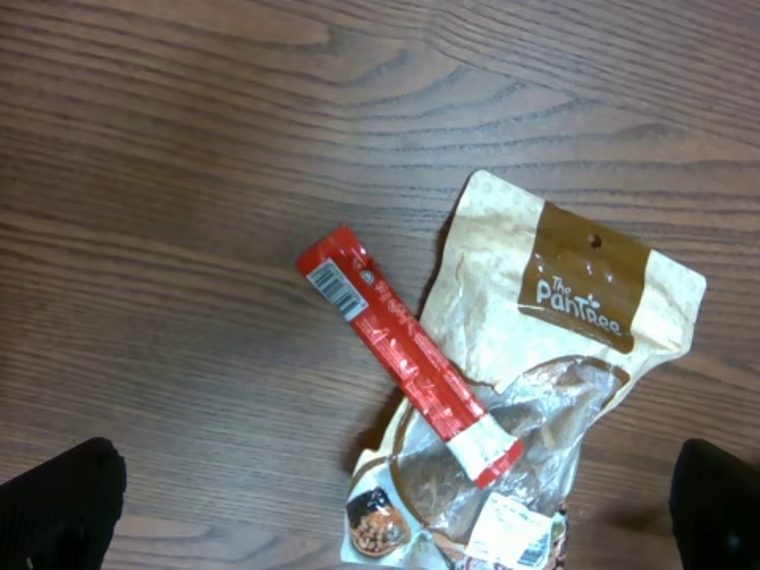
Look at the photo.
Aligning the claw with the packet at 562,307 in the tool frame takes 88 millimeters right and 53 millimeters down.
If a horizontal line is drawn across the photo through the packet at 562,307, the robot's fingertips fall below it.
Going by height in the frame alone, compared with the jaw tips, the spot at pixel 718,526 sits lower.
